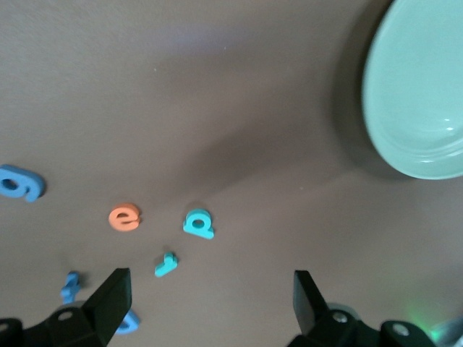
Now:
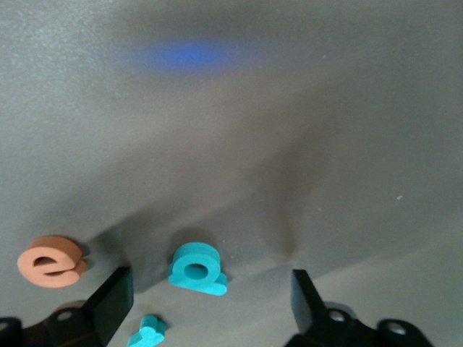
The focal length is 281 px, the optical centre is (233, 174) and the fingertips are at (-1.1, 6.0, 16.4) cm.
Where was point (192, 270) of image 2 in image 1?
[196, 223]
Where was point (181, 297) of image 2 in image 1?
[188, 240]
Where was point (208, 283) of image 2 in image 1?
[204, 231]
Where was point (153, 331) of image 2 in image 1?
[171, 260]
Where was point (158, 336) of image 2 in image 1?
[174, 263]
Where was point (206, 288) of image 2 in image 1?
[202, 233]
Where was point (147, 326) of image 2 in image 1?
[168, 257]
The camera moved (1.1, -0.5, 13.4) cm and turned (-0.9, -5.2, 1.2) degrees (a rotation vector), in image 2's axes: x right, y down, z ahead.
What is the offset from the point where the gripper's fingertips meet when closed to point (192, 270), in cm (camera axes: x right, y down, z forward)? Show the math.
In image 1: (196, 223)
Lens distortion: small
Without the rotation = (196, 223) rotated by (0.9, 5.2, -1.2) degrees = (223, 219)
Shift in y = 219 - 270 = -51 px
Pixels from centre = 219 - 174 = 45 px
Depth = (focal length × move down - pixels from centre × move ahead) / shift = (281 × (-0.5) - 45 × 13.4) / (-51) = (-140.5 - 603) / (-51) = -743.5 / (-51) = 14.6 cm
Right of the camera = (x - centre x) × depth / focal length = (192 - 233) × 14.6 / 281 = -2.1 cm
Down from the camera = (y - centre y) × depth / focal length = (270 - 174) × 14.6 / 281 = 5.0 cm
From the fingertips = (right, down, depth) - fingertips = (-2.1, 5.0, 14.6) - (-1.1, 6.0, 16.4) = (-1.0, -1.0, -1.8) cm
Would closing now pinch that exact spot? maybe
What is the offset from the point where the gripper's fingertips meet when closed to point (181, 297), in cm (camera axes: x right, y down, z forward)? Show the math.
In image 1: (188, 240)
Lens distortion: small
Without the rotation = (188, 240) rotated by (0.9, 5.2, -1.2) degrees = (215, 235)
Shift in y = 235 - 297 = -62 px
Pixels from centre = 235 - 174 = 61 px
Depth = (focal length × move down - pixels from centre × move ahead) / shift = (281 × (-0.5) - 61 × 13.4) / (-62) = (-140.5 - 817.4) / (-62) = -957.9 / (-62) = 15.4 cm
Right of the camera = (x - centre x) × depth / focal length = (181 - 233) × 15.4 / 281 = -2.8 cm
Down from the camera = (y - centre y) × depth / focal length = (297 - 174) × 15.4 / 281 = 6.7 cm
From the fingertips = (right, down, depth) - fingertips = (-2.8, 6.7, 15.4) - (-1.1, 6.0, 16.4) = (-1.7, 0.7, -1.0) cm
Would closing now pinch that exact spot? yes
